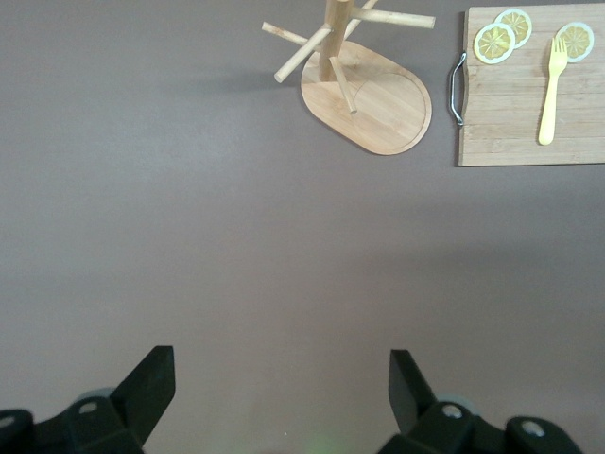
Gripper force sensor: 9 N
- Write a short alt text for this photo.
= A wooden stand with pegs and a board holding citrus slices and a yellow fork sit beyond two black gripper fingers.
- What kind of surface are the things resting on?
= A plain, smooth grey surface
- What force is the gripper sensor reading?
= 9 N
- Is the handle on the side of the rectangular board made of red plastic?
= No, it's a silver metal-looking handle.
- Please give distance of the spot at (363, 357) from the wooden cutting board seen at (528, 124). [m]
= 0.480
